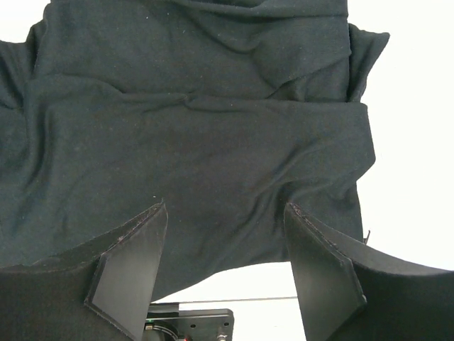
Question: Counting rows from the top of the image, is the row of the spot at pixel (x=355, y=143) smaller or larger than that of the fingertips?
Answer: smaller

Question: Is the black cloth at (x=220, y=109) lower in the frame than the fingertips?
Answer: no

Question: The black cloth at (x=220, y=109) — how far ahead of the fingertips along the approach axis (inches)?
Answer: 4.0

